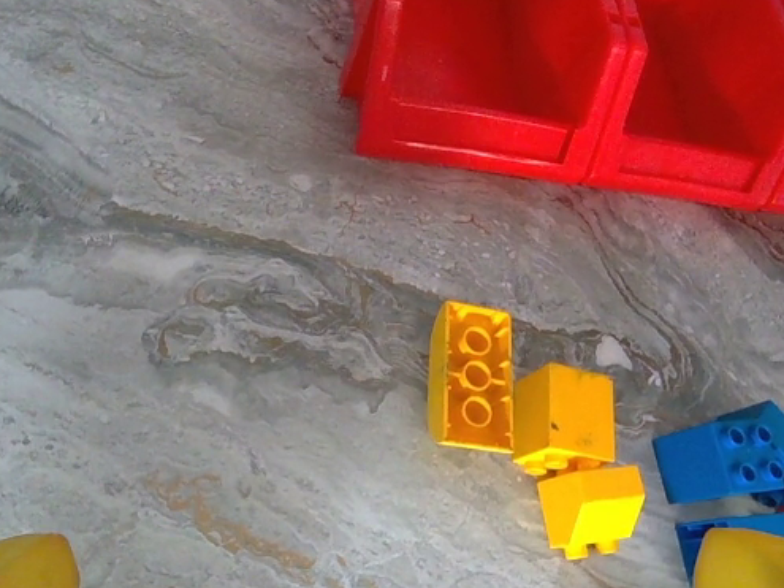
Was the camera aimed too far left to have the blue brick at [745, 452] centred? Yes
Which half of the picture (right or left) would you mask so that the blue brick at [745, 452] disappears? Right
